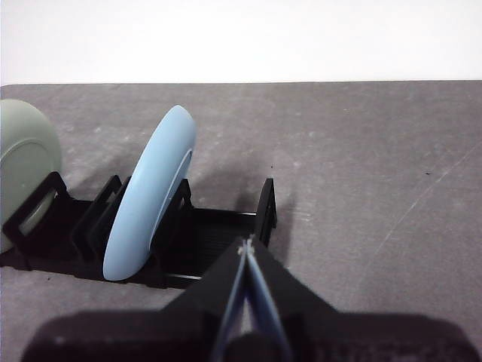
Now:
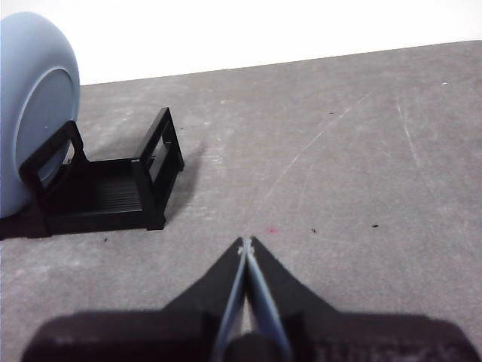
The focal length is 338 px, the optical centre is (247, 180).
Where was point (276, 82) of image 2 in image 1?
[367, 113]
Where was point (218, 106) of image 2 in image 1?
[307, 140]
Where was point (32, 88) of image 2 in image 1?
[170, 188]
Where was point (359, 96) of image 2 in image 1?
[460, 152]
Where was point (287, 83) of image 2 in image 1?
[380, 116]
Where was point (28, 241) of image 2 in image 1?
[149, 289]
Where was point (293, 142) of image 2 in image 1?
[385, 211]
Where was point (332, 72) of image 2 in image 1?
[431, 108]
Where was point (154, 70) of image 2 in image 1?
[240, 76]
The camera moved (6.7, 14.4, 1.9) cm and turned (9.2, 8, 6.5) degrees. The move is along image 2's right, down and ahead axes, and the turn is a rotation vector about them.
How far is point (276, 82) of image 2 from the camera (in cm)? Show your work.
Match in image 1: (367, 113)
Lens distortion: small
With the camera's turn undone = (367, 113) rotated by (-9.2, -8, -6.5) degrees = (309, 160)
Shift in y = 160 - 82 = 78 px
Pixels from centre = 160 - 180 = -20 px
Depth = (focal length * move down - pixels from centre * move ahead) / shift = (338 * 14.4 - (-20) * 1.9) / 78 = (4867.2 - (-38)) / 78 = 4905.2 / 78 = 62.9 cm
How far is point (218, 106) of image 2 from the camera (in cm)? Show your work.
Match in image 1: (307, 140)
Lens distortion: small
With the camera's turn undone = (307, 140) rotated by (-9.2, -8, -6.5) degrees = (257, 191)
Shift in y = 191 - 106 = 85 px
Pixels from centre = 191 - 180 = 11 px
Depth = (focal length * move down - pixels from centre * move ahead) / shift = (338 * 14.4 - 11 * 1.9) / 85 = (4867.2 - 20.9) / 85 = 4846.3 / 85 = 57.0 cm
